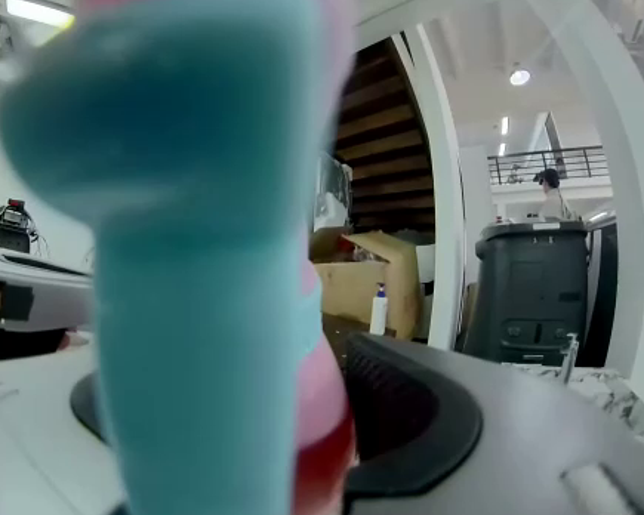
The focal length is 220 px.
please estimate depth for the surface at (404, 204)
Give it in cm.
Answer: 265.4 cm
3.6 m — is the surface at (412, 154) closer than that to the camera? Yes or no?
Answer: Yes
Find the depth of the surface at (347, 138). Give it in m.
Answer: 2.181 m
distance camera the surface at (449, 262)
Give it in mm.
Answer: 1041 mm
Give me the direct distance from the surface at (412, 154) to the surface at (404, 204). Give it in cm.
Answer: 64.3 cm
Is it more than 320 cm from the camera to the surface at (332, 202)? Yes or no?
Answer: No
